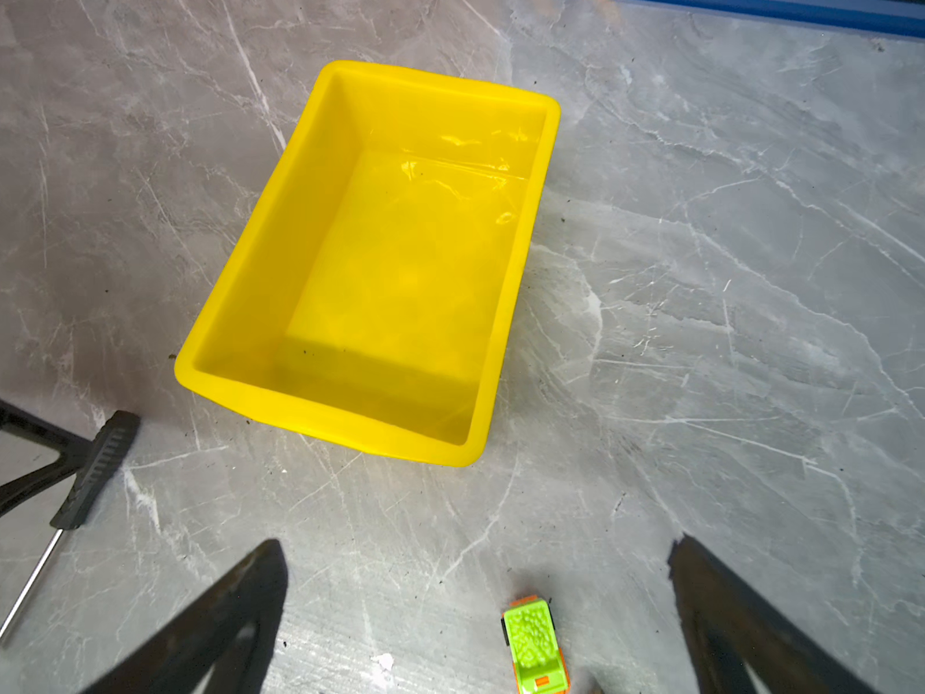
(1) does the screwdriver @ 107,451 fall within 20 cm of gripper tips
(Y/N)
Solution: N
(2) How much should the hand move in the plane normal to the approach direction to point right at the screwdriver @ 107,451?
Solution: 25.8 cm to the left; 9.4 cm down
